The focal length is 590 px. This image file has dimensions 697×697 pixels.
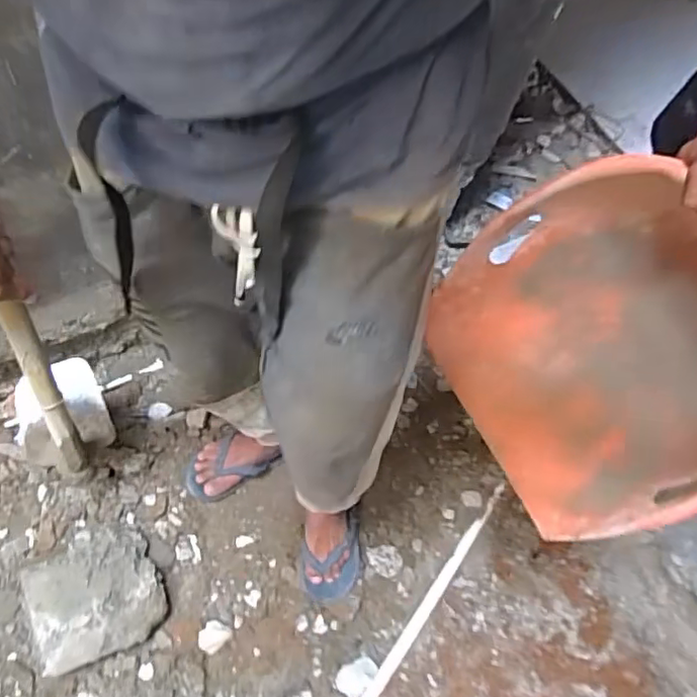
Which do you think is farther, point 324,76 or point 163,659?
point 163,659

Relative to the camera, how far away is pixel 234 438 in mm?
1200

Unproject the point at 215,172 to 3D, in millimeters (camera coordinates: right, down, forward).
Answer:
(-101, -129, 439)

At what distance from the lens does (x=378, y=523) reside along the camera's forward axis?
124.4 cm

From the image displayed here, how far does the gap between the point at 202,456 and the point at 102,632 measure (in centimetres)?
37.5

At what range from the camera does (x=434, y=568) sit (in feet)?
4.02

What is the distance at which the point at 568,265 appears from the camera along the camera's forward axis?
914 mm

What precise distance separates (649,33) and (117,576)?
6.969 ft

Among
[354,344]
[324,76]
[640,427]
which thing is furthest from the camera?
[640,427]

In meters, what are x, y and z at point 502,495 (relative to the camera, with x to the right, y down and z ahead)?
(0.319, 0.320, 1.319)

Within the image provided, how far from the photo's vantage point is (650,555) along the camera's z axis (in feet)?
3.73

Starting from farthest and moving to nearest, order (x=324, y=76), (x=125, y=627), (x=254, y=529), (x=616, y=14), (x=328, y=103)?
(x=616, y=14), (x=254, y=529), (x=125, y=627), (x=328, y=103), (x=324, y=76)

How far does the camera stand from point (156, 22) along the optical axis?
0.31 meters

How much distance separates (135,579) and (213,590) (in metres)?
0.19

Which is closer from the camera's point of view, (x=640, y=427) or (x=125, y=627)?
(x=640, y=427)

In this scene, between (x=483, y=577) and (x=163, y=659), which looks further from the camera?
(x=483, y=577)

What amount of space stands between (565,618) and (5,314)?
1158 mm

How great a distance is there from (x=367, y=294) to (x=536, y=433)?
0.50 meters

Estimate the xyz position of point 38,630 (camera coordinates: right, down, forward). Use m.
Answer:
(-0.546, 0.499, 0.943)

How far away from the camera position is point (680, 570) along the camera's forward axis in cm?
108.3

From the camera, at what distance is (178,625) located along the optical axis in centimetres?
110.4

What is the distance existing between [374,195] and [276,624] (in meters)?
0.97

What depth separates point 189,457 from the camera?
116.8 cm
